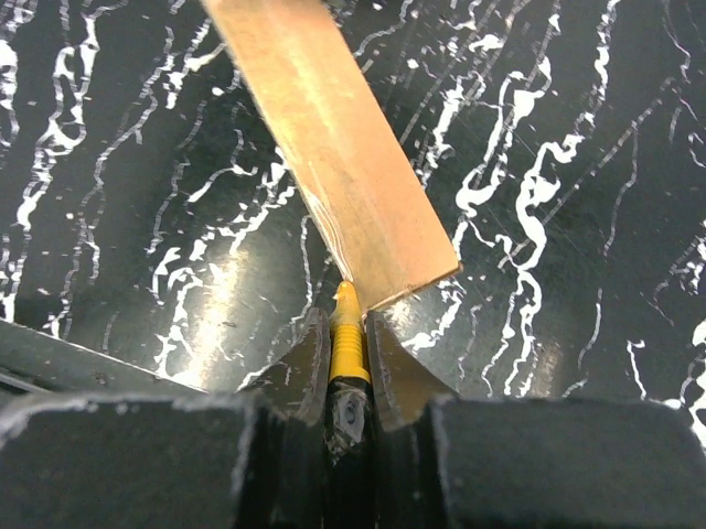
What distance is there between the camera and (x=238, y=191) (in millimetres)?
293

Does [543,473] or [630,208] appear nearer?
[543,473]

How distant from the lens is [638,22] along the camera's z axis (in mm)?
295

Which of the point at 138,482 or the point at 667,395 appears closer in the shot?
the point at 138,482

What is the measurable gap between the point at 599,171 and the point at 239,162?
24.4 centimetres

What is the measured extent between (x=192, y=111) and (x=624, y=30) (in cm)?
30.4

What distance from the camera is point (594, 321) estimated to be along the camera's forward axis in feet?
0.928

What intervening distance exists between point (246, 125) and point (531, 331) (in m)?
0.237

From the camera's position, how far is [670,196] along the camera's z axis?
287 millimetres

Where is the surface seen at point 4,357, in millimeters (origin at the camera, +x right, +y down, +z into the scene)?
(-244, 61, 295)

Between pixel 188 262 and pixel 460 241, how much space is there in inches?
7.23

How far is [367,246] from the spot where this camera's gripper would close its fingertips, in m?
0.053

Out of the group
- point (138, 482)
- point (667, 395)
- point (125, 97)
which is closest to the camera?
point (138, 482)

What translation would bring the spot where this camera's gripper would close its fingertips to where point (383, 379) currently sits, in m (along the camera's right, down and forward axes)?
(0.007, 0.003, -0.061)

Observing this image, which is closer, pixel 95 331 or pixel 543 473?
pixel 543 473

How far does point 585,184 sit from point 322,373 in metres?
0.265

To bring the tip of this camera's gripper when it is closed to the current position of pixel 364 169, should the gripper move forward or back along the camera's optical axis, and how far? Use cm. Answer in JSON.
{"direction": "forward", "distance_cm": 4.8}

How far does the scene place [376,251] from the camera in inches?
7.62

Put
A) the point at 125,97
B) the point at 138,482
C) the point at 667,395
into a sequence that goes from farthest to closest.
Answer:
the point at 125,97, the point at 667,395, the point at 138,482

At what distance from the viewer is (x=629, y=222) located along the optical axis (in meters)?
0.287

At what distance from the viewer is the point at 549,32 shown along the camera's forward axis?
0.296 metres

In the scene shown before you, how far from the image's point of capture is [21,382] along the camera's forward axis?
0.294 m

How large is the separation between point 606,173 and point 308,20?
21.6cm

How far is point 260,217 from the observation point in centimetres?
29.2

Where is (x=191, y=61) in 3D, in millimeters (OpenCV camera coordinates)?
(-116, -146, 300)

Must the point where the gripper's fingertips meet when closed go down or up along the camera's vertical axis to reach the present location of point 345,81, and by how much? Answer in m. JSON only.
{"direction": "up", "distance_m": 0.109}

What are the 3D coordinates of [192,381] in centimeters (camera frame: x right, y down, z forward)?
(-11.0, 7.5, 28.7)
